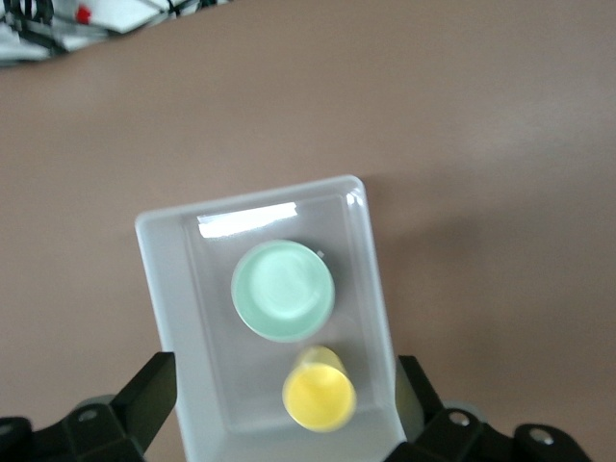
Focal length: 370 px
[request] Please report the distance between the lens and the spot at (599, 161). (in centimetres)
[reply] 47
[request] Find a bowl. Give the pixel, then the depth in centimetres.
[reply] (284, 292), 49 cm
